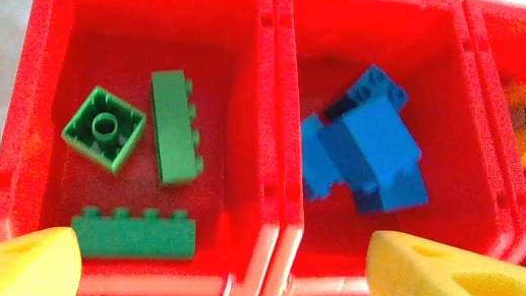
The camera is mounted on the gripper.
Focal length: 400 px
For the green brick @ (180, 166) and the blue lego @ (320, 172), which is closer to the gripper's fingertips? the green brick
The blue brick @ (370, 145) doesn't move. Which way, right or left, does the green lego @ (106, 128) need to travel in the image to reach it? right
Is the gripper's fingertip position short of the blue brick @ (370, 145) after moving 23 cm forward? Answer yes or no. no
